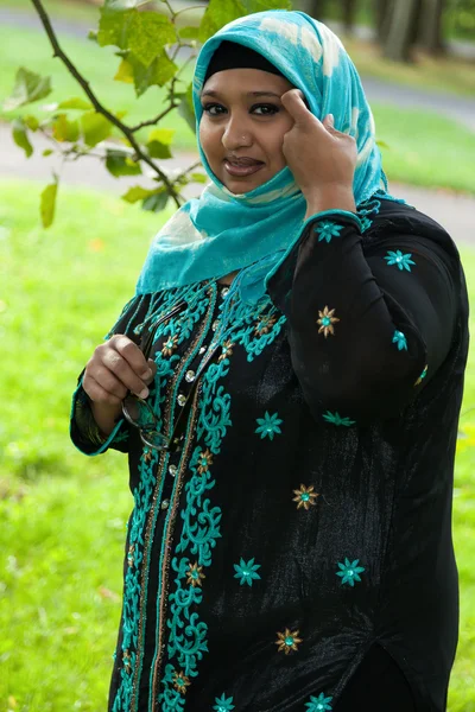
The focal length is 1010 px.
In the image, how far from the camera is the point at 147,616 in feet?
6.87

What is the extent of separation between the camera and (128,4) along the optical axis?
2564 mm

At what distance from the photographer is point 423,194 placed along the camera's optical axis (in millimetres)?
12133

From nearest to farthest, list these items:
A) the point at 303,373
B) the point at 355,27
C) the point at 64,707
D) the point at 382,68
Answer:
1. the point at 303,373
2. the point at 64,707
3. the point at 382,68
4. the point at 355,27

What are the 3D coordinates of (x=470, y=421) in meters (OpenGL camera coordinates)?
(1.42, -0.40, -6.14)

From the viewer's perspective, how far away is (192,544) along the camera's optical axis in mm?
1993

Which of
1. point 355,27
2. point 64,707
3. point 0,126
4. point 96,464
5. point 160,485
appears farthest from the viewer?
point 355,27

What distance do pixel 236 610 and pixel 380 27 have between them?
87.1ft

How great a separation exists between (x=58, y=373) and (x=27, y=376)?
18 centimetres

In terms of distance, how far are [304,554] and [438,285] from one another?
56 centimetres

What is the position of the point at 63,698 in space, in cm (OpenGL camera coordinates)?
(-60, -117, -345)

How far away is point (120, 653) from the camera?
2232 mm

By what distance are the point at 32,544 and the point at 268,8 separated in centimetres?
274

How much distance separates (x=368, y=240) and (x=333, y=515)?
1.70 ft

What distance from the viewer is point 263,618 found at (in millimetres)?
1928

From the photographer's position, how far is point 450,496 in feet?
6.65

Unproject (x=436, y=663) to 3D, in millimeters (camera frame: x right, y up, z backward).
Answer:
(386, -598, -1957)

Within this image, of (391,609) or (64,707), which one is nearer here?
(391,609)

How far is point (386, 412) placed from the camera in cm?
174

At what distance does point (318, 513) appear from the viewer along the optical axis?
6.20 feet

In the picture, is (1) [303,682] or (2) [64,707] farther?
(2) [64,707]

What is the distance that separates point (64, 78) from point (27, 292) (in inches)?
351

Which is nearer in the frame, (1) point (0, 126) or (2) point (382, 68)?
(1) point (0, 126)
